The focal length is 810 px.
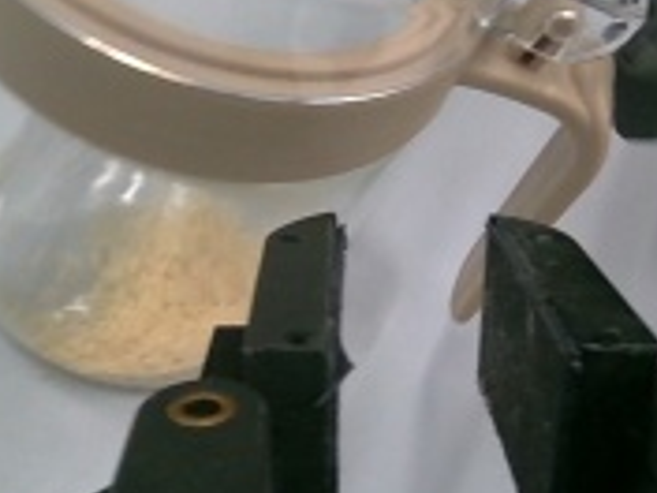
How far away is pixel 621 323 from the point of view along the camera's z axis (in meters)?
0.078

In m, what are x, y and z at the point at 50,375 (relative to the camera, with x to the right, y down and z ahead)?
(-0.056, 0.026, 0.163)

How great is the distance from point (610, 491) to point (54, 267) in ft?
0.412

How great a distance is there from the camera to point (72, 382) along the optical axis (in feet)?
0.536

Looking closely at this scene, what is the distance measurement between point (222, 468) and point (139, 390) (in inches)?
4.26

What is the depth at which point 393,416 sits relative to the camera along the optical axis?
0.183 meters

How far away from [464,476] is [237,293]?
0.216 feet

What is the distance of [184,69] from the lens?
0.098m

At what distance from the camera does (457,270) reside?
21.0 centimetres

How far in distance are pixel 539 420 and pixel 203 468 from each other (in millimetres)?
37

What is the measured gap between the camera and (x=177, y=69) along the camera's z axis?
98mm

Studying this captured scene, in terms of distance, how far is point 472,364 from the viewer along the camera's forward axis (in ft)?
0.647

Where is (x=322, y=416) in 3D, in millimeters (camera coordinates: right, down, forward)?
(-1, 16, 76)

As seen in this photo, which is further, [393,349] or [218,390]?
[393,349]

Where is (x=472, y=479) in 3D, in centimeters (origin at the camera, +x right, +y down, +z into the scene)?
(3.3, 5.3, 18.2)

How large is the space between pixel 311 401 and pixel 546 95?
0.085 metres

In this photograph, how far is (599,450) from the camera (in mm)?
76

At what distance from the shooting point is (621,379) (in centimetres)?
7.4

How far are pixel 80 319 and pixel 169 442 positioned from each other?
10.5cm
